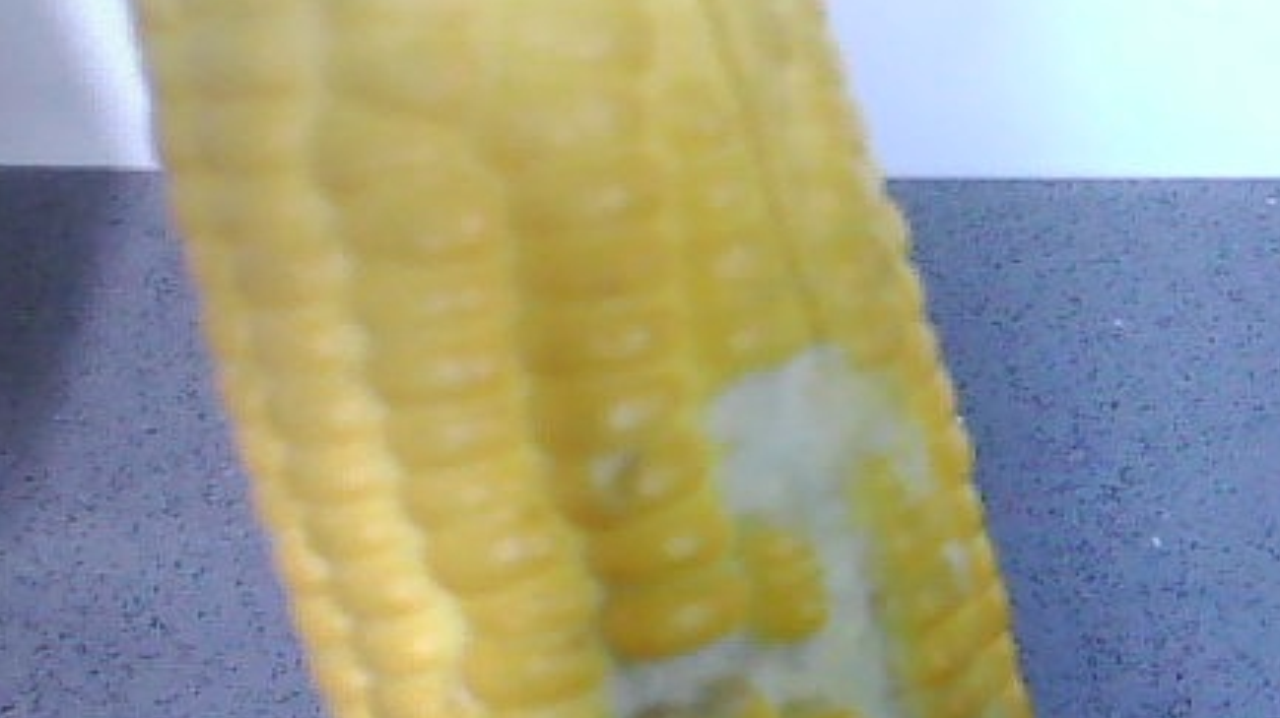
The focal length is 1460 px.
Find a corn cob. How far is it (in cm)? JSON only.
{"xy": [604, 450], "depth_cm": 8.4}
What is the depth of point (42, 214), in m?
0.593
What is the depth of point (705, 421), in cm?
8.6
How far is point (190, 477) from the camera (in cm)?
52.5
